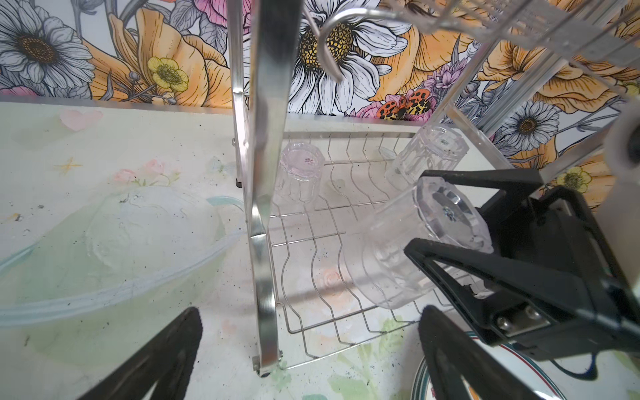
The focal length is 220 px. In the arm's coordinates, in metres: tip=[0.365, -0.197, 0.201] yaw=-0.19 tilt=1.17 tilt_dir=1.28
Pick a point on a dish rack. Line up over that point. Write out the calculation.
Dish rack: at (294, 238)
Where the gripper would land: (268, 364)
Error right in the image ≈ 0.021 m
Error up in the image ≈ 0.139 m
Image right, in the arm's axes = (cos(yaw), sin(yaw)) = (cos(-0.19), sin(-0.19)) = (0.982, -0.189)
Image up, in the arm's axes = (-sin(yaw), cos(yaw)) = (0.189, 0.982)
Move = error right × image right + error up × image up = 0.021 × (0.982, -0.189) + 0.139 × (0.189, 0.982) = (0.047, 0.133) m
Target = tip + move = (0.365, -0.197) + (0.047, 0.133) = (0.412, -0.064) m
Length of the move = √(0.047² + 0.133²) = 0.141 m
Lined up before the move (within 0.02 m)? 0.141 ≥ 0.02, so no
